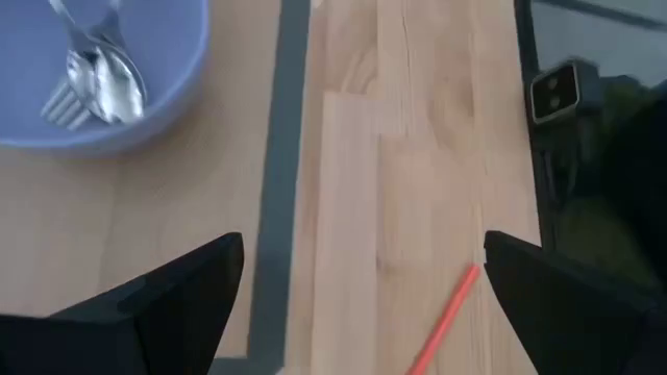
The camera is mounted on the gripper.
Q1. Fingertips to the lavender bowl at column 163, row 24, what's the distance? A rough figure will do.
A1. 9 in

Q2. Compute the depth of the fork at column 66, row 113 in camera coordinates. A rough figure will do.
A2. 8 in

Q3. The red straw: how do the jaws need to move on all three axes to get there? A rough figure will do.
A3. right by 2 in; down by 6 in; forward by 4 in

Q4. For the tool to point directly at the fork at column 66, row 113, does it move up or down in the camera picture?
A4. up

